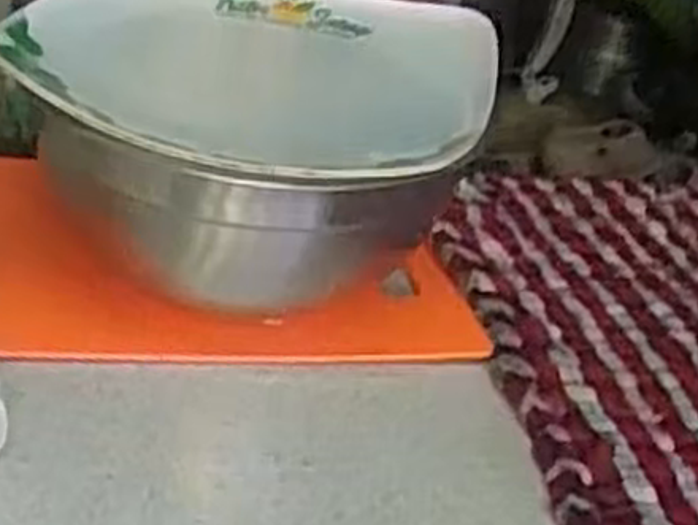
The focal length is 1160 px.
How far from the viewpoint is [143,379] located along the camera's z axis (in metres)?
0.522

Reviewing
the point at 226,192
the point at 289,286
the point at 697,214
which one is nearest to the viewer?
the point at 226,192

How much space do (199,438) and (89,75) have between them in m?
0.207

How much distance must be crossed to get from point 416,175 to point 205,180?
0.281ft

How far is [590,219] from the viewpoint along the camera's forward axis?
0.722 m

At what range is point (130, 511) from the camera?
0.451 meters

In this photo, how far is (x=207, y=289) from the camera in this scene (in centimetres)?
52.3

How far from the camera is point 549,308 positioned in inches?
24.56

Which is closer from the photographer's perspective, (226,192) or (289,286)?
(226,192)

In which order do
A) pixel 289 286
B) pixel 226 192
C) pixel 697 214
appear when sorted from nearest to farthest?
pixel 226 192
pixel 289 286
pixel 697 214

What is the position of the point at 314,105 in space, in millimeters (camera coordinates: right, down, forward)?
(-18, -80, 589)

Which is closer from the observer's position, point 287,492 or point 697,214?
point 287,492

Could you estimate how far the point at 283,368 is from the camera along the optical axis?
540mm

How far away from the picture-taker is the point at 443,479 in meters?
0.501

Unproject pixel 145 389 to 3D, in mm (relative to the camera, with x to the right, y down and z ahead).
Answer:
(-92, 58, 517)

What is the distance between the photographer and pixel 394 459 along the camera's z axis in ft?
1.665

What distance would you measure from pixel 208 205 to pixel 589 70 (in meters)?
2.113

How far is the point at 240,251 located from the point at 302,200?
43 millimetres

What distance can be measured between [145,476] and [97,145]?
138 mm

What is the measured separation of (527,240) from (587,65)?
185.9 centimetres

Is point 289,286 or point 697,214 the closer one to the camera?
point 289,286

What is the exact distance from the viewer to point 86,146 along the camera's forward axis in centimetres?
47.4

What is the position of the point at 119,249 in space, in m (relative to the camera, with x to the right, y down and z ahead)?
(-0.107, -0.006, 0.532)
